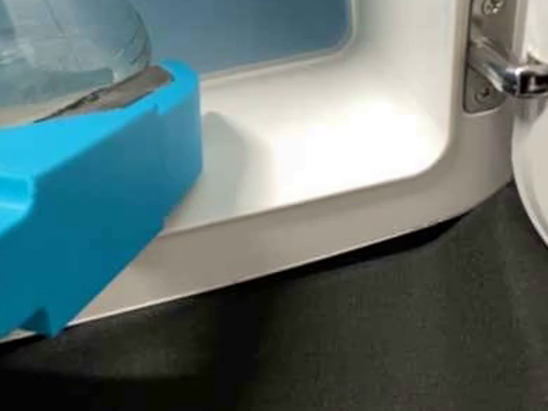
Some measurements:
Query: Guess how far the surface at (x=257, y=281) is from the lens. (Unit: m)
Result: 0.186
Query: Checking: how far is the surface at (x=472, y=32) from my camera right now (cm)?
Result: 14.9
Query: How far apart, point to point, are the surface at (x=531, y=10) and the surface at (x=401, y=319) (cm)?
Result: 8.4
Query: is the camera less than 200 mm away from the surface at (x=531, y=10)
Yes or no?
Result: Yes
